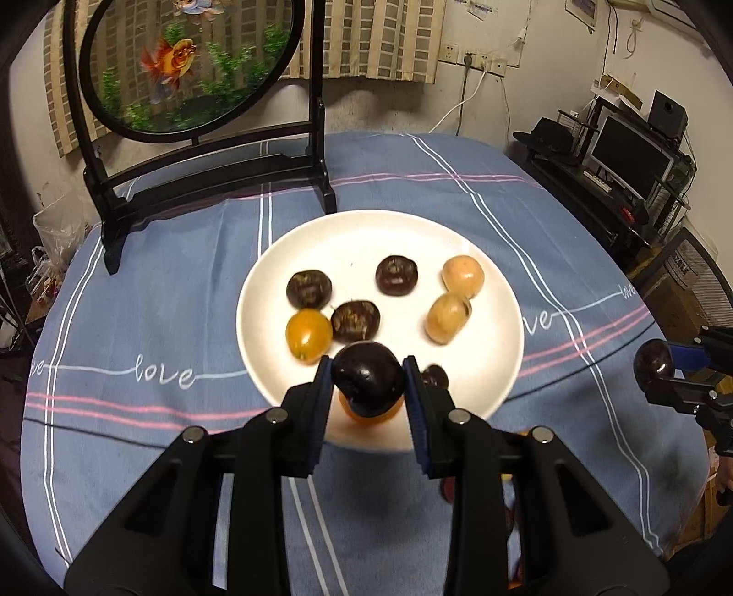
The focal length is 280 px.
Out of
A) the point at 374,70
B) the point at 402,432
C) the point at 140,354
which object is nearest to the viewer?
the point at 402,432

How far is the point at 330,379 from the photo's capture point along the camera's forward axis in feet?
0.361

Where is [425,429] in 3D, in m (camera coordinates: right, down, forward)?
(0.018, 0.042, 0.076)

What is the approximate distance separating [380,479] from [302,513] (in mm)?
64

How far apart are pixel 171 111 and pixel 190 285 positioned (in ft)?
0.756

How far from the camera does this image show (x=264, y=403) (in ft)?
0.669

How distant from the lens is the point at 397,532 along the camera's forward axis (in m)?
0.147

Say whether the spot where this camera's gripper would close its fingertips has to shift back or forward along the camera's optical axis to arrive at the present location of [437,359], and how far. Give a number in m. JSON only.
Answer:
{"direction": "forward", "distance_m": 0.105}

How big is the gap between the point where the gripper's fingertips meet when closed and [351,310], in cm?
10.6

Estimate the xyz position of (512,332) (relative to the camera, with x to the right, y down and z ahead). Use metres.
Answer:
(0.134, 0.038, 0.231)

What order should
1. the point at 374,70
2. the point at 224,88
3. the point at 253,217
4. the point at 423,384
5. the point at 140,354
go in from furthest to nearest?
the point at 374,70
the point at 253,217
the point at 224,88
the point at 140,354
the point at 423,384

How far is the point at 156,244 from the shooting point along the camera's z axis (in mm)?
308

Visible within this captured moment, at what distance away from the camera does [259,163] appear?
35.3 cm

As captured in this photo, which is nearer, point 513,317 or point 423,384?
point 423,384

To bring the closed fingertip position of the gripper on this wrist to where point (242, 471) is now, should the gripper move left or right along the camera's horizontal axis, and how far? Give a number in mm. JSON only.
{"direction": "left", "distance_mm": 30}

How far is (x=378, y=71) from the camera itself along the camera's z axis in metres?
0.662

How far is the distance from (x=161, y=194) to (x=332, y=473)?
1.363ft

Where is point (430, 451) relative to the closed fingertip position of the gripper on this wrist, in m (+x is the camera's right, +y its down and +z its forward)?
(0.018, 0.010, -0.063)

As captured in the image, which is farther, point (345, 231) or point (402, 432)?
point (345, 231)

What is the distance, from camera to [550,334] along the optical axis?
0.843 ft

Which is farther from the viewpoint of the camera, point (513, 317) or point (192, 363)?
point (513, 317)

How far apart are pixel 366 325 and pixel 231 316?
134 millimetres

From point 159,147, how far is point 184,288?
90.9 cm

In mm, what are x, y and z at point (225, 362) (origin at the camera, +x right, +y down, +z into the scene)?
(-126, 64, 223)

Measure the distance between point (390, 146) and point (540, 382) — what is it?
0.475 metres

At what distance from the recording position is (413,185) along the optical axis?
1.336 ft

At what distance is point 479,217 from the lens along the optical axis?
36.8 cm
